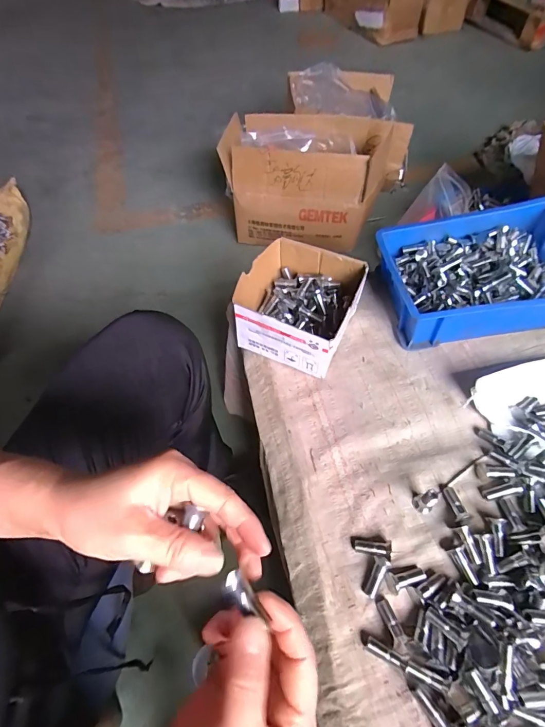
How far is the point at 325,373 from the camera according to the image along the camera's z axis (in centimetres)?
48.9

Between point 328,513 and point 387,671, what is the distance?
0.135 m

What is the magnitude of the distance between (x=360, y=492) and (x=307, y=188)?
2.719 ft

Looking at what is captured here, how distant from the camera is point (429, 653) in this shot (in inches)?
12.77

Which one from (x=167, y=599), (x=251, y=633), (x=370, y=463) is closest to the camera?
(x=251, y=633)

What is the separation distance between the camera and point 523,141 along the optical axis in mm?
1297

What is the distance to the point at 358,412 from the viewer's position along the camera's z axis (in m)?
0.470

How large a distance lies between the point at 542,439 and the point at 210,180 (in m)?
1.307

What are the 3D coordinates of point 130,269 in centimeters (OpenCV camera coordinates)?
(-43.5, -28.9, 116.6)

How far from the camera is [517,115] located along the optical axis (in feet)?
5.002

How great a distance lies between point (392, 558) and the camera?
375mm

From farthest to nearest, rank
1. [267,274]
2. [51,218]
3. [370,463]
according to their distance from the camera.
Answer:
1. [51,218]
2. [267,274]
3. [370,463]

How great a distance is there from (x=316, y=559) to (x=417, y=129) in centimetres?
172.9

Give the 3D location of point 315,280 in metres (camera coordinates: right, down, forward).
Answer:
(0.060, -0.115, 0.533)

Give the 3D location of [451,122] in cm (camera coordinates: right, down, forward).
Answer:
(73.3, -99.0, 156.3)

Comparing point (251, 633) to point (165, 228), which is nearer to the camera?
point (251, 633)

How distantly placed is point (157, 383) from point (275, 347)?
15.7 cm

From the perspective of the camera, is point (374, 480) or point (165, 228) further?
point (165, 228)

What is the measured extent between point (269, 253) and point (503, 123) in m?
1.598

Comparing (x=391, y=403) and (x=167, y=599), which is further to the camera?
(x=167, y=599)

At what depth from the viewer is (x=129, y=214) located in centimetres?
136.6

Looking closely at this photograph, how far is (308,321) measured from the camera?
0.505 meters

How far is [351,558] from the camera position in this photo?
37.6 centimetres
